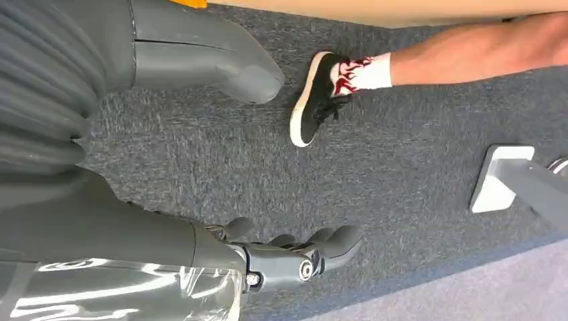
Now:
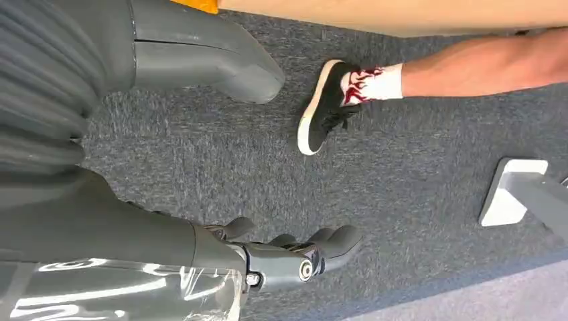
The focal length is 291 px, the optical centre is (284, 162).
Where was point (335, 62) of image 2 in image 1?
[324, 54]
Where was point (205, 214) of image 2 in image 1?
[200, 209]
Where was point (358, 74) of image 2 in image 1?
[347, 65]
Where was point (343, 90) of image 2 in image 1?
[333, 81]
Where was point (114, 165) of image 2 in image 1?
[108, 162]
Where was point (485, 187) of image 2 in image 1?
[475, 174]
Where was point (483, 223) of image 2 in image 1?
[473, 210]
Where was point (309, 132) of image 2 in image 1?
[301, 124]
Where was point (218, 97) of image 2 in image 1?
[209, 91]
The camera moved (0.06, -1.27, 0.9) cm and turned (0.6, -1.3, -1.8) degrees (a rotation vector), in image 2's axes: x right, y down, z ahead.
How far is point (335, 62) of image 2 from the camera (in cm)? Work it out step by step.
Same point in image 1: (324, 54)
Lens distortion: small
Without the rotation = (324, 54) rotated by (-0.6, 1.3, 1.8) degrees = (334, 58)
Parallax in y = 58 − 62 = -4 px, too small to triangulate
Depth by eye ≈ 80.2 cm
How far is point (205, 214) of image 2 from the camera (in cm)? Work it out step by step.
Same point in image 1: (200, 209)
Lens distortion: small
Without the rotation = (200, 209) rotated by (-0.6, 1.3, 1.8) degrees = (205, 209)
Parallax in y = 209 − 214 = -5 px, too small to triangulate
Depth by eye ≈ 84.9 cm
